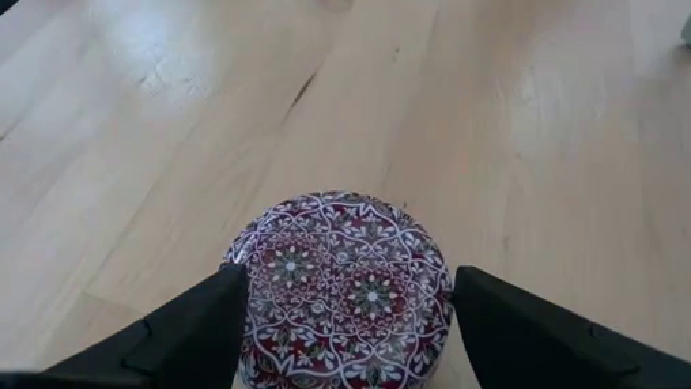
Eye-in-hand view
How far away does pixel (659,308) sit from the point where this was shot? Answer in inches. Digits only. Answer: 5.6
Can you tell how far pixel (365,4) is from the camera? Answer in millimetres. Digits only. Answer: 253
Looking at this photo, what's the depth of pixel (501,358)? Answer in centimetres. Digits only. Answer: 8.6
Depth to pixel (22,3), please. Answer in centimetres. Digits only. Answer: 28.7
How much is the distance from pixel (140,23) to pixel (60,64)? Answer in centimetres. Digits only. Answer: 5.2
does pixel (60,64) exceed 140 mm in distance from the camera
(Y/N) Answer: Y
